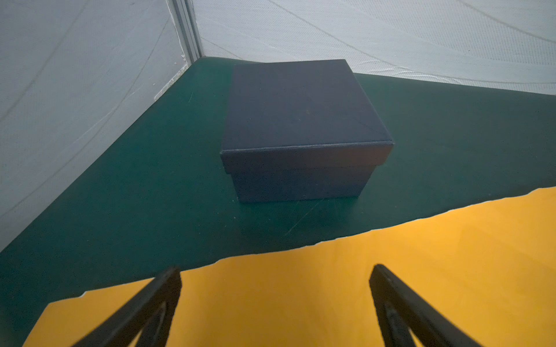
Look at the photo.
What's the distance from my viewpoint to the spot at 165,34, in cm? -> The camera is 35.6 cm from the spot at 165,34.
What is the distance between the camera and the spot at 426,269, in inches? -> 6.2 in from the camera.
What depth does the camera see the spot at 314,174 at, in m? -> Maybe 0.166 m.
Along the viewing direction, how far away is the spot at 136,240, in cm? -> About 17.7 cm.
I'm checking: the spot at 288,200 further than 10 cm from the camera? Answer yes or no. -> yes
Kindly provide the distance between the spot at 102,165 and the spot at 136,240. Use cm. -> My estimate is 12.1 cm.
